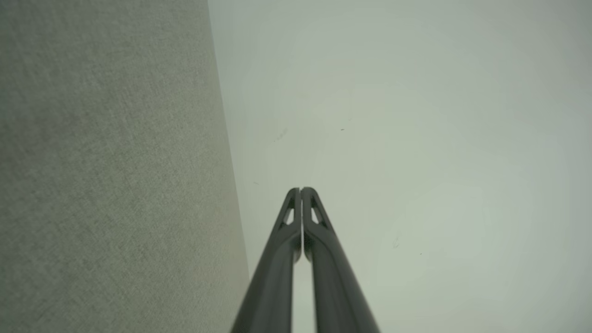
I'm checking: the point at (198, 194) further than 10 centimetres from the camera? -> yes
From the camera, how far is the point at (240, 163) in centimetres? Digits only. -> 62.6
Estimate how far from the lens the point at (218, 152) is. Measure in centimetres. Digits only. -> 29.5
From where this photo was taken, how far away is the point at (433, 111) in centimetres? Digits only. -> 48.6
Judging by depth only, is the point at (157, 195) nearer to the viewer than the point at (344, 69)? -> yes
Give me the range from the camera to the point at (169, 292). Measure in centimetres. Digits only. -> 19.4
